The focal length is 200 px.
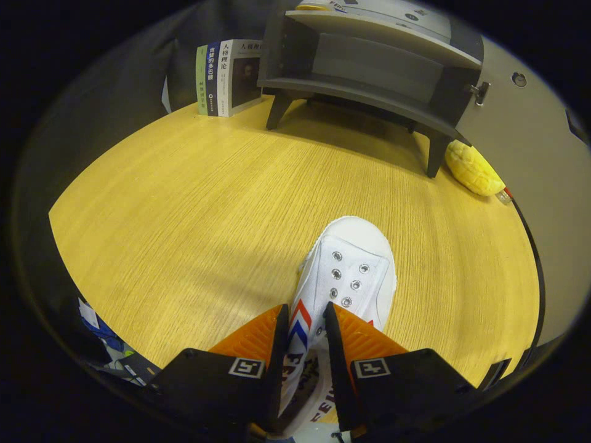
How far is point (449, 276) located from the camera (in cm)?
16.4

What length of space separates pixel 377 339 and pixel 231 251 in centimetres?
13.7

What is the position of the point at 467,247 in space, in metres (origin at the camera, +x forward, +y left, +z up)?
(0.192, -0.225, -0.036)

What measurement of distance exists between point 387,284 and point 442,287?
89mm

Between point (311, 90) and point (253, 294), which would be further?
point (311, 90)

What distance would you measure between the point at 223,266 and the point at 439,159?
346 millimetres

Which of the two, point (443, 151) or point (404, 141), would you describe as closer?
point (443, 151)

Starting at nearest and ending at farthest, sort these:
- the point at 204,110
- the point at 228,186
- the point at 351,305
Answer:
the point at 351,305 < the point at 228,186 < the point at 204,110

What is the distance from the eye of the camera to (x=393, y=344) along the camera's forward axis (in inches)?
3.07

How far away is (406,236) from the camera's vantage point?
195 mm

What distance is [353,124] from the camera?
1.236 ft

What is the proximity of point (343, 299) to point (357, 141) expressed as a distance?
30.4cm

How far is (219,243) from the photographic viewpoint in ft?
0.564

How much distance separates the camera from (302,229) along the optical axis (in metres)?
0.189

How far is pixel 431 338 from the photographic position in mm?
121

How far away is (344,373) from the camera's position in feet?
0.201

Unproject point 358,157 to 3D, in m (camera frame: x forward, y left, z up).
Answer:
(0.283, -0.094, 0.114)

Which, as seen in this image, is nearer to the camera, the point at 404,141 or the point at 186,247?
the point at 186,247

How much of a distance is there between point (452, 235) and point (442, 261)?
0.056 m

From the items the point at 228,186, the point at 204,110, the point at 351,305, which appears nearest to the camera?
the point at 351,305

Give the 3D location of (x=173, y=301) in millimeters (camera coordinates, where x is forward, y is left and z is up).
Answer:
(133, 104, -74)

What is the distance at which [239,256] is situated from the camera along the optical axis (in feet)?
0.544

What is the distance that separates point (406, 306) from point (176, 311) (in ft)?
0.647
